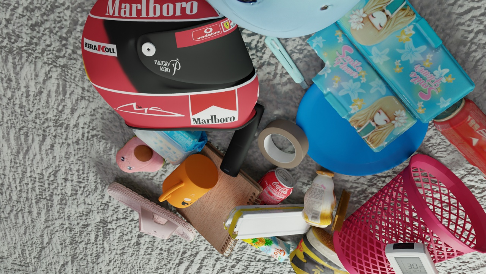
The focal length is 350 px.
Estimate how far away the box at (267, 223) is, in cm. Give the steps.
Edges: (224, 227), (305, 221)
True span ≈ 16.6 cm
Span in pixels = √((305 − 224)² + (227 − 221)²) = 81 px
Distance from the camera = focal length × true span ÷ span in pixels = 350 × 16.6 ÷ 81 = 71.7 cm
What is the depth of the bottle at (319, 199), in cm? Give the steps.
Edges: (324, 171), (316, 227)
True span ≈ 11.3 cm
Span in pixels = √((324 − 316)² + (227 − 171)²) = 57 px
Distance from the camera = focal length × true span ÷ span in pixels = 350 × 11.3 ÷ 57 = 69.4 cm
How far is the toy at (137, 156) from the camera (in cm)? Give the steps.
Edges: (125, 143), (158, 170)
True span ≈ 9.3 cm
Span in pixels = √((158 − 125)² + (170 − 143)²) = 43 px
Distance from the camera = focal length × true span ÷ span in pixels = 350 × 9.3 ÷ 43 = 75.7 cm
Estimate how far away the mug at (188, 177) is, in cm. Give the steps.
Edges: (160, 201), (207, 157)
True span ≈ 13.0 cm
Span in pixels = √((207 − 160)² + (201 − 157)²) = 64 px
Distance from the camera = focal length × true span ÷ span in pixels = 350 × 13.0 ÷ 64 = 71.1 cm
